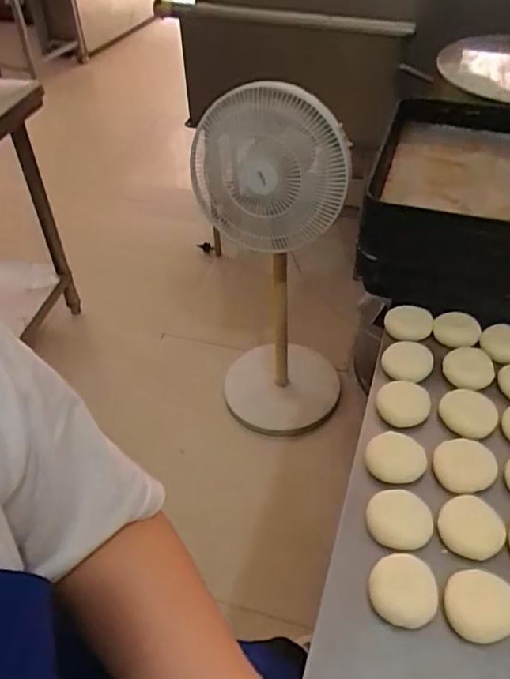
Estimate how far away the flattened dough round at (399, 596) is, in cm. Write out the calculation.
Opposite edges: (403, 553), (403, 628)
Physical size ≈ 7.3 cm
Size in the image = 628 - 553 = 75 px
Focal length ≈ 570 px
Distance from the camera = focal length · physical size / size in the image = 570 · 7.3 / 75 = 55.5 cm
